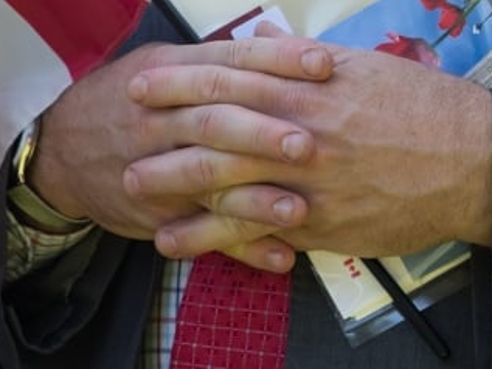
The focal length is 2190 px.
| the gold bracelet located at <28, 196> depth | 1.217 metres. |
